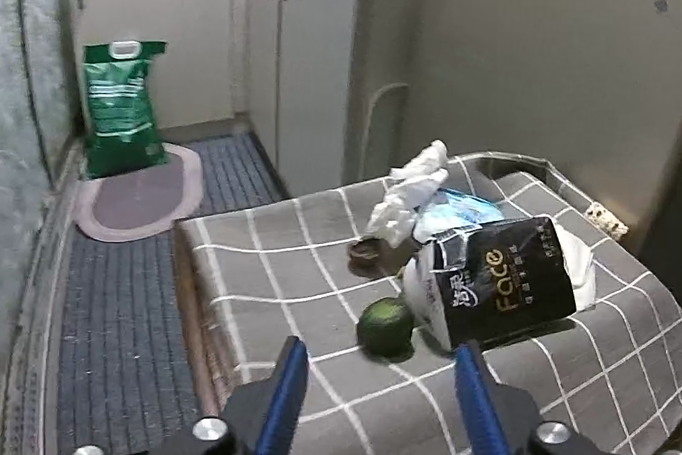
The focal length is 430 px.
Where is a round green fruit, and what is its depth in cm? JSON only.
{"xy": [385, 328], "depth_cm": 19.6}
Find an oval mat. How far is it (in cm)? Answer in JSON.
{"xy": [139, 197], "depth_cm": 106.9}
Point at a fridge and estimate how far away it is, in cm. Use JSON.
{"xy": [579, 8], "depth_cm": 30.0}
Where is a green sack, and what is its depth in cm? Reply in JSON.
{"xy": [121, 106], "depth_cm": 108.3}
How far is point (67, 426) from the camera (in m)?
0.52
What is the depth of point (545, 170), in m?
0.36
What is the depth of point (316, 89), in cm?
73.1
